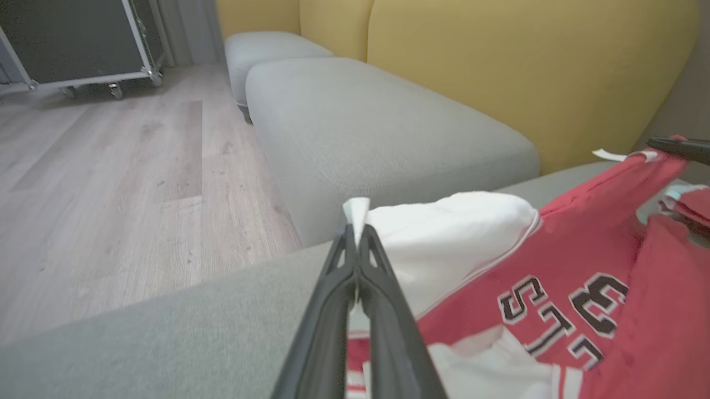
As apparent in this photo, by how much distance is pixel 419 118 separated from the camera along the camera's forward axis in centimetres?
64.4

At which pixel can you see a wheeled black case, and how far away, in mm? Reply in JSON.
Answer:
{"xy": [72, 44], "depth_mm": 1534}

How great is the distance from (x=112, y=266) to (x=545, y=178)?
1062 mm

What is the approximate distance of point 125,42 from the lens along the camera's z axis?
64.59 inches

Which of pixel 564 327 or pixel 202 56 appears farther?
pixel 202 56

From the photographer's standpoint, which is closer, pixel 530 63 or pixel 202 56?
pixel 530 63

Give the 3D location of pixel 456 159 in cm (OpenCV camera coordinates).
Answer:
(20.6, -10.5, 54.5)

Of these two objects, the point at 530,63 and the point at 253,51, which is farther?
the point at 253,51

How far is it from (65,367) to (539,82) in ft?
3.068

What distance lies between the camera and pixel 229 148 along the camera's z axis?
4.211 feet

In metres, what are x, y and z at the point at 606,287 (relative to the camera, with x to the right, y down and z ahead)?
(0.236, 0.071, 0.244)

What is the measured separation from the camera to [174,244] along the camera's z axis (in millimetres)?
800

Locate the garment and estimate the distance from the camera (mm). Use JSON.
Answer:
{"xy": [444, 233], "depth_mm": 149}

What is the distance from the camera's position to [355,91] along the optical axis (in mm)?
800

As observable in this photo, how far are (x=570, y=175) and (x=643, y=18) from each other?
0.355 meters

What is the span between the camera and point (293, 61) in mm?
1142

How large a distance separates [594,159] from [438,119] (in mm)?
393

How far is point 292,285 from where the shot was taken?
0.268 meters

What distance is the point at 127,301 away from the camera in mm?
645
